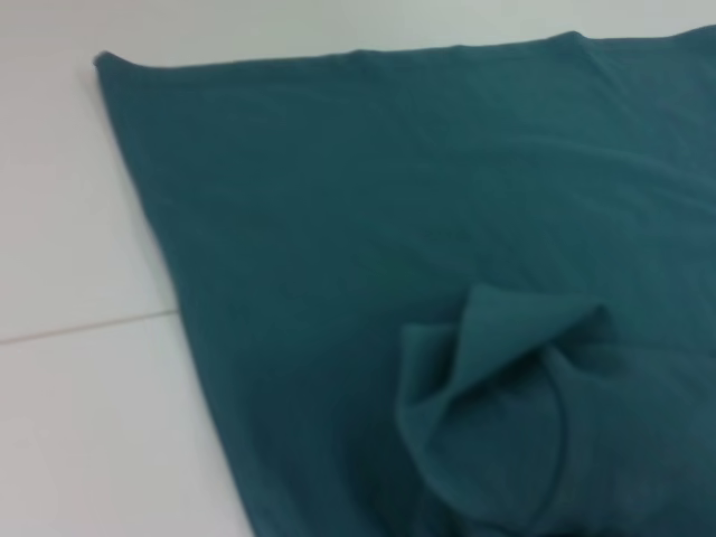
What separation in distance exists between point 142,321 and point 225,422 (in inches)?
2.58

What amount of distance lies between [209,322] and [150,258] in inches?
1.98

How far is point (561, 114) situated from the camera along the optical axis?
18.41 inches

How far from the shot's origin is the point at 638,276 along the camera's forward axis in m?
0.35

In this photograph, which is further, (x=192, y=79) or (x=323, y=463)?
(x=192, y=79)

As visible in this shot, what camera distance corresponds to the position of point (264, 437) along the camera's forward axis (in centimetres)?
25.7

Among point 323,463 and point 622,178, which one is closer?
point 323,463

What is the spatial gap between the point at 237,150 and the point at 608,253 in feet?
0.69

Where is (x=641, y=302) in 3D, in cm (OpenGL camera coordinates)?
(14.3, -1.5, -33.8)

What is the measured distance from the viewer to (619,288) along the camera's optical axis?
13.55 inches

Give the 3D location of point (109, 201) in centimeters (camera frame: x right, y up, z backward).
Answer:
(-12.1, 3.6, -34.4)

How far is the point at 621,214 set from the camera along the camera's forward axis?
0.39m

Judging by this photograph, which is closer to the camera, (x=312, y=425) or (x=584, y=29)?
(x=312, y=425)

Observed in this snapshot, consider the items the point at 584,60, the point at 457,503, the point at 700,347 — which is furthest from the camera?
the point at 584,60

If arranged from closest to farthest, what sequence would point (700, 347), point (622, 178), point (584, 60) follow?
1. point (700, 347)
2. point (622, 178)
3. point (584, 60)

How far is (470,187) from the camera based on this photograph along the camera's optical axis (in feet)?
1.28

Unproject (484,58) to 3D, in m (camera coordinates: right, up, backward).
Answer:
(0.101, 0.162, -0.518)

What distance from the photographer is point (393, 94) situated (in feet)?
1.51

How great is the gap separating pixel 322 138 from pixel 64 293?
0.18 metres

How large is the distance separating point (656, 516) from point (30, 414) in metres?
0.24

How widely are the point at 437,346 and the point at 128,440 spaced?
0.429ft

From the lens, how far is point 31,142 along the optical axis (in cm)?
37.1

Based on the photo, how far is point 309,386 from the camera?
0.28 m
